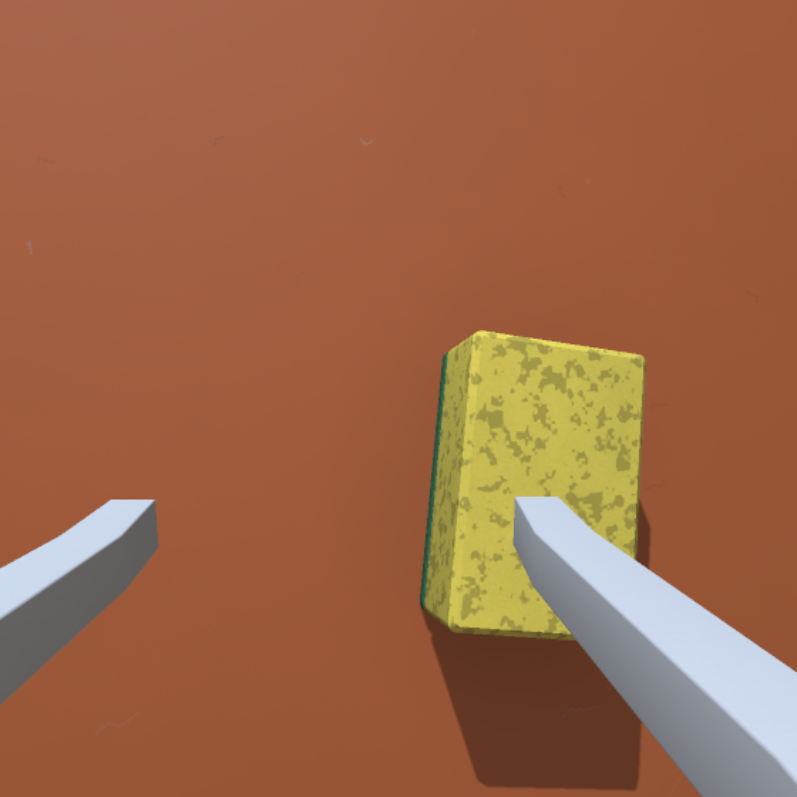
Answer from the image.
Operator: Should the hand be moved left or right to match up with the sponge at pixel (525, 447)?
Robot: Right.
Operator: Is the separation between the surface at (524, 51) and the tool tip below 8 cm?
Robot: No.
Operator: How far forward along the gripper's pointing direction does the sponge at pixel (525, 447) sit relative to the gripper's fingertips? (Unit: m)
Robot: 0.045 m.
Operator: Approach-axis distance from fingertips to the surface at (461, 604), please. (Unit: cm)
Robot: 2.8 cm.
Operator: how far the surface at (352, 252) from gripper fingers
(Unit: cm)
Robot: 11.1 cm.
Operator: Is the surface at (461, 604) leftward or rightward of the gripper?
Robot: Right.
